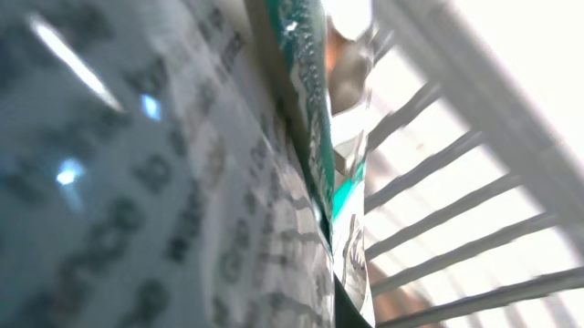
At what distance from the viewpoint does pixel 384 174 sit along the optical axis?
0.18m

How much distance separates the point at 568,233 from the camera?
161mm

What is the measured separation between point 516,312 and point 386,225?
0.348 ft

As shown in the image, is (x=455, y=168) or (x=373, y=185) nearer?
(x=455, y=168)

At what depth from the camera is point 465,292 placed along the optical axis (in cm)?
20.2

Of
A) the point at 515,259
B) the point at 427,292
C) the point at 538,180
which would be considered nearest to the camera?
the point at 538,180

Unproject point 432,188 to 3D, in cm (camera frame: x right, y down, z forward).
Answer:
(8.0, 1.4, 17.0)

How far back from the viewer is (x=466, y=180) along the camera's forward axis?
161 mm

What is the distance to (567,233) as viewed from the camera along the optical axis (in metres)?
0.16

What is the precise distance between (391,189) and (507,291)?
0.10 metres

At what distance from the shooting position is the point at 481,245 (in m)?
0.18

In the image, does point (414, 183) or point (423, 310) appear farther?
point (423, 310)

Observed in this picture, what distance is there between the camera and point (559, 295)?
0.18 metres

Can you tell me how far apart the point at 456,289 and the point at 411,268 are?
3.4cm

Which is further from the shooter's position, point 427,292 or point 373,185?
point 427,292

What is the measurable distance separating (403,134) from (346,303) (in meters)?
0.12

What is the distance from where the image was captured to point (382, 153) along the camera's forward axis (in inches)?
6.67

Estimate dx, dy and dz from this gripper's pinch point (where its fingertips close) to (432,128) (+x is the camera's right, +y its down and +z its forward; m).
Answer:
(0.073, -0.052, 0.059)

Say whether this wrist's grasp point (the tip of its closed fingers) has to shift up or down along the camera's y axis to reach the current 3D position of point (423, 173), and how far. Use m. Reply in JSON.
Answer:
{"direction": "up", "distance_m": 0.029}

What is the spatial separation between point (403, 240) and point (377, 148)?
7.0 cm

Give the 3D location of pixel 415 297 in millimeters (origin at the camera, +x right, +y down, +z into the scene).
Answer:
(90, 99, 219)

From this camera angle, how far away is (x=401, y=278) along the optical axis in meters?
0.21

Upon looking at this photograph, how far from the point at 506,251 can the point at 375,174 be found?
92 millimetres

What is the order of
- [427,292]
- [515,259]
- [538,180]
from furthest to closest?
[427,292] → [515,259] → [538,180]

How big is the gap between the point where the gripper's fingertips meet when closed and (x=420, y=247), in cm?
13.2

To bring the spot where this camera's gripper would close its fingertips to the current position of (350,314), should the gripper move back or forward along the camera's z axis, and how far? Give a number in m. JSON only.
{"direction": "back", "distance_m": 0.037}

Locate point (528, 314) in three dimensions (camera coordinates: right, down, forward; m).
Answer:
(0.154, 0.099, 0.192)
